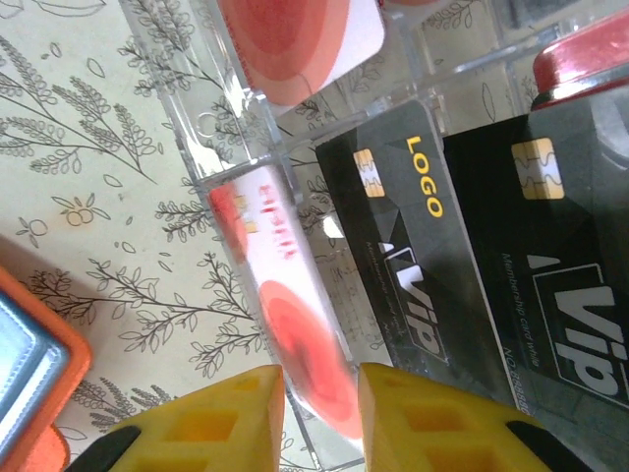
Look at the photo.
**The surface at (202,116): less than 6cm from camera?**
no

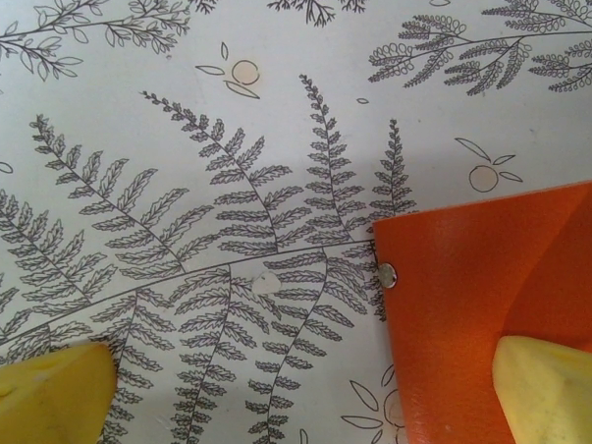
**The surface at (421,202): less than 6cm from camera?**
no

